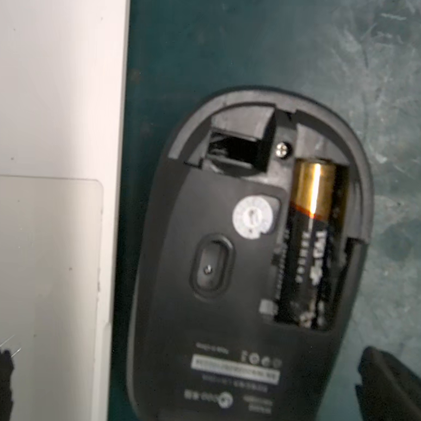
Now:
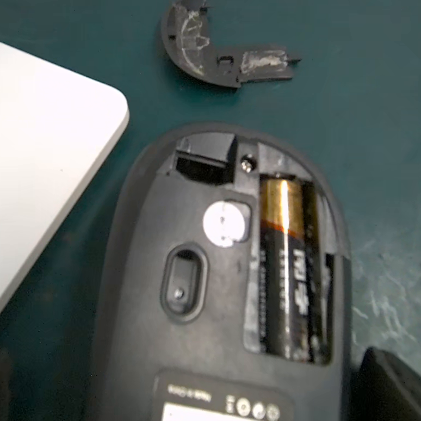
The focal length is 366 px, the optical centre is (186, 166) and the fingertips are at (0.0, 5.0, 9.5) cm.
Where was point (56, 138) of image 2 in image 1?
out of view
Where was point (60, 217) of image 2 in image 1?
[124, 62]
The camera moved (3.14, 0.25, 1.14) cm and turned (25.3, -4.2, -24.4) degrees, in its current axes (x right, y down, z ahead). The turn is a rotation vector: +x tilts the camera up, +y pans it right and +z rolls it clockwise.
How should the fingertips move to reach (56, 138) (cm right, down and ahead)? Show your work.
Same point in image 1: out of view, so can't triangulate
Estimated depth ≈ 12.7 cm
Right of the camera = (x − centre x) × depth / focal length = (56 − 186) × 12.7 / 366 = -4.5 cm
Down from the camera = (y − centre y) × depth / focal length = (138 − 166) × 12.7 / 366 = -1.0 cm
From the fingertips = (right, down, depth) − fingertips = (-4.5, -1.0, 12.7) − (0.0, 5.0, 9.5) = (-4.5, -6.0, 3.2) cm
If I closed now, would that point be between the fingertips? no
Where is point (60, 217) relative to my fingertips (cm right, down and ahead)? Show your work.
Same point in image 1: (124, 62)
Lens distortion: small
Without the rotation = (124, 62) rotated by (-25.3, 4.2, 24.4) degrees = (165, 212)
Disparity in x = 165 − 60 = 105 px
Pixels from centre = 165 − 186 = -21 px
Depth = (focal length × move right − pixels from centre × move ahead) / disparity = (366 × 3.14 − (-21) × 1.14) / 105 = (1149.24 − (-23.94)) / 105 = 1173.18 / 105 = 11.2 cm
Right of the camera = (x − centre x) × depth / focal length = (60 − 186) × 11.2 / 366 = -3.9 cm
Down from the camera = (y − centre y) × depth / focal length = (217 − 166) × 11.2 / 366 = 1.6 cm
From the fingertips = (right, down, depth) − fingertips = (-3.9, 1.6, 11.2) − (0.0, 5.0, 9.5) = (-3.9, -3.4, 1.7) cm
If I closed now, would that point be between the fingertips? no
